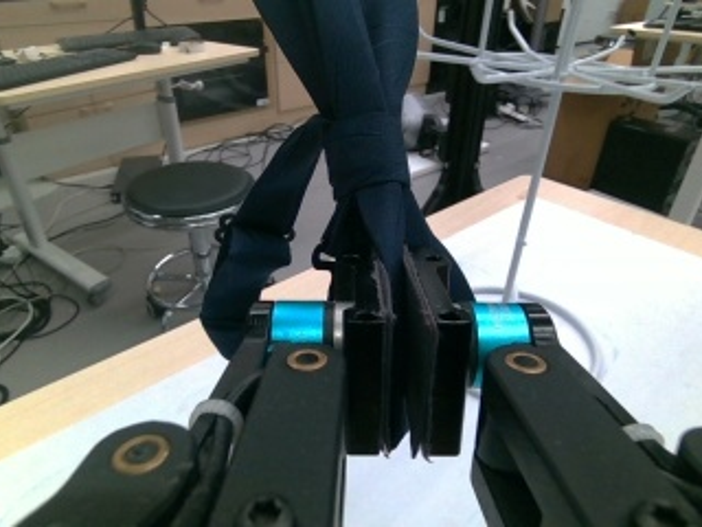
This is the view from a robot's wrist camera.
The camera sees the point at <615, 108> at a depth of 197 cm.
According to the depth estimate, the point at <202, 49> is 148 cm from the camera.
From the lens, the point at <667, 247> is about 51 cm away.
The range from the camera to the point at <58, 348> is 127 cm.
